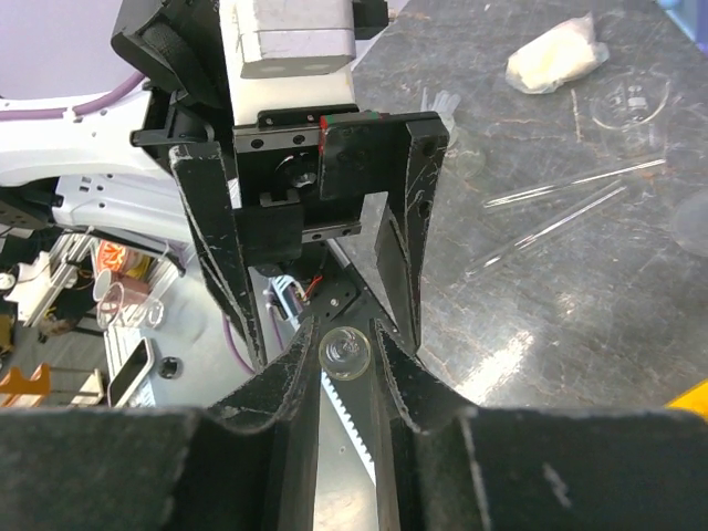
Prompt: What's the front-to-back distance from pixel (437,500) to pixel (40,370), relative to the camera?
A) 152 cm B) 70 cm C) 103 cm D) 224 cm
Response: D)

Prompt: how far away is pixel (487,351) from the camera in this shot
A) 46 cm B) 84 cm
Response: A)

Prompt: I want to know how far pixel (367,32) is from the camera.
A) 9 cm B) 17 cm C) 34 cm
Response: B)

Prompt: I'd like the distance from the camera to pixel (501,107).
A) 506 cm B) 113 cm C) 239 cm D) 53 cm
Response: D)

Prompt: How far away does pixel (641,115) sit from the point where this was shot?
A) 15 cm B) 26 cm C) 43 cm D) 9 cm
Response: C)

